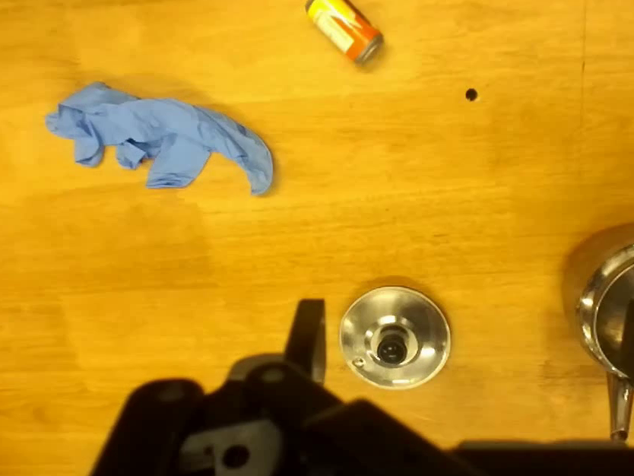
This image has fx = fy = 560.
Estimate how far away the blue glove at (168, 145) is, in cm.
44.0
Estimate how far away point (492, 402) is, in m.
0.492
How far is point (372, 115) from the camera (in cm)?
42.8
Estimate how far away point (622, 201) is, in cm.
43.0
